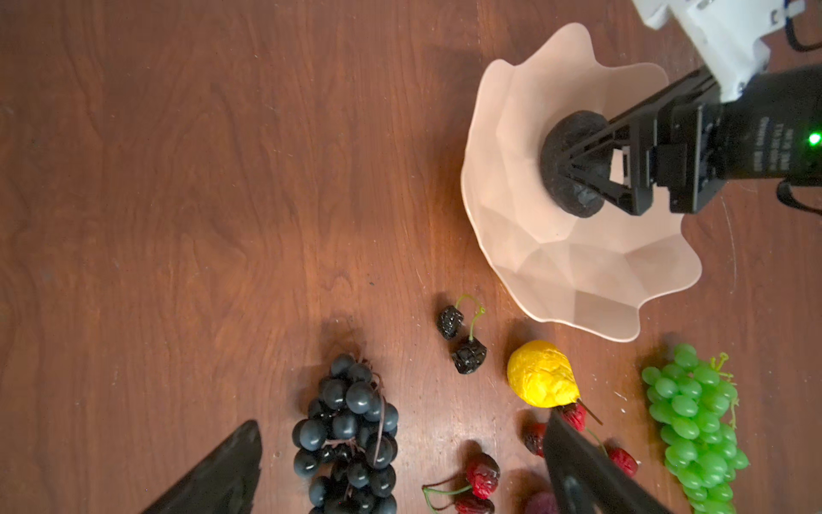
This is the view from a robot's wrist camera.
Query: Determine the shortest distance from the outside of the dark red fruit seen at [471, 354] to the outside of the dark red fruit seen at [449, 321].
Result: 9 millimetres
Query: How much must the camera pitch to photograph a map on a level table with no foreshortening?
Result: 15 degrees
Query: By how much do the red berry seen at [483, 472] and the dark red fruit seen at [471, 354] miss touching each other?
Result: 73 millimetres
